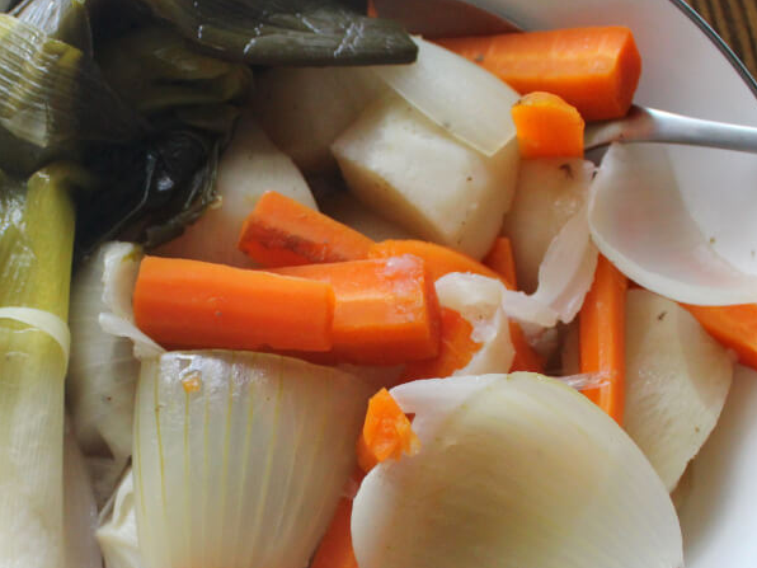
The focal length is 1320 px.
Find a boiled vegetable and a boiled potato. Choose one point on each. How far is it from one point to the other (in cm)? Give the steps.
Boiled vegetable: at (509, 561), depth: about 29.9 cm
Boiled potato: at (426, 175), depth: about 33.4 cm
Difference in the image plane: about 9.4 cm
Depth difference = 33.4 - 29.9 = 3.5 cm
Total distance = sqrt(difference in the image plane^2 + depth difference^2) = sqrt(9.4^2 + 3.5^2) = 10.0 cm
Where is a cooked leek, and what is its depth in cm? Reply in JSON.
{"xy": [3, 407], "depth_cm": 31.0}
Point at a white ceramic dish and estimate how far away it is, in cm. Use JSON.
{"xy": [728, 475], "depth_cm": 33.0}
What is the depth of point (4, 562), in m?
0.30
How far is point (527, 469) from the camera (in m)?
0.30
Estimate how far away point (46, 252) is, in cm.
32.2
